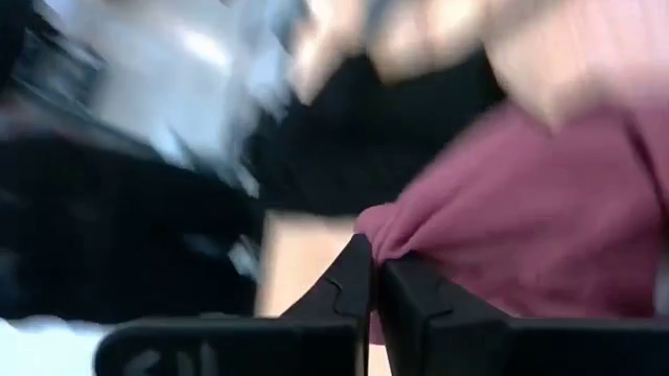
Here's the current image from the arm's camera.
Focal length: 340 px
Estimate how far from the lens the surface at <61, 222> is.
It's 532 millimeters away.
what depth is the surface at <38, 248> at
Maybe 513 millimeters.
distance from the surface at <658, 151> to the surface at <650, 166>?
7 millimeters
Depth estimate for the surface at <650, 166>, please.
The depth is 146 millimeters.
distance camera the surface at <70, 350>
Its depth is about 646 millimeters.
What's the distance to the surface at <658, 151> from the camera position?
Looks like 144 millimeters.
